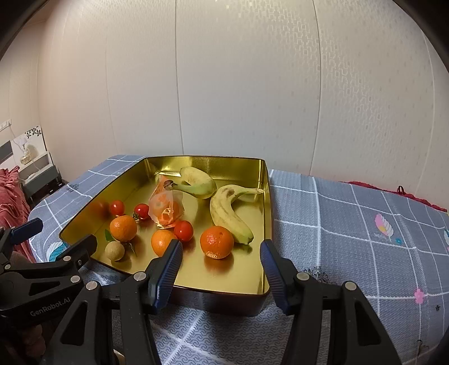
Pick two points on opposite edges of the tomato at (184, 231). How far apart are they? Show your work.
Physical size ≈ 2.8 cm
Opposite edges: (177, 222), (190, 239)
Apparent size = √((190 - 177)² + (239 - 222)²) = 21 px
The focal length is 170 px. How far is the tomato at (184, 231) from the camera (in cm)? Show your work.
Distance from the camera = focal length · physical size / apparent size = 170 · 2.8 / 21 = 22.7 cm
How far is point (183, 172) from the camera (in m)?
0.344
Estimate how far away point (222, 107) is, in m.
0.420
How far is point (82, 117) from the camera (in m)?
0.671
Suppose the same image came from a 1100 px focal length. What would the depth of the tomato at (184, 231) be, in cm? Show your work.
Distance from the camera = focal length · physical size / apparent size = 1100 · 2.8 / 21 = 146.7 cm
